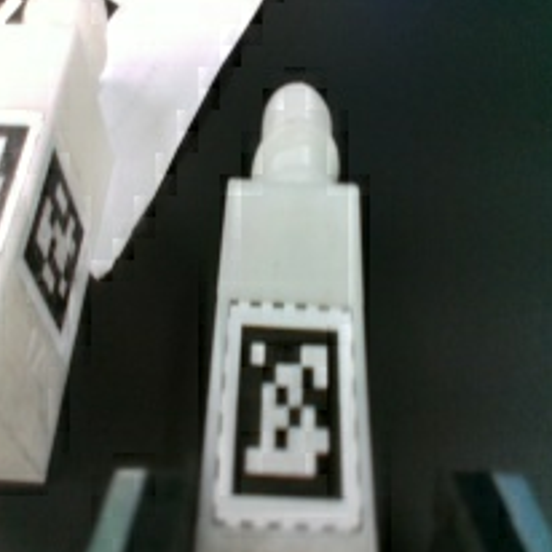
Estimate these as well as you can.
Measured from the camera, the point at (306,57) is 160 mm away.
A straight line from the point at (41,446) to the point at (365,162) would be 105 mm long.
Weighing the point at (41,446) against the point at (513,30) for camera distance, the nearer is the point at (41,446).
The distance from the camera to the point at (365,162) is 141 mm.
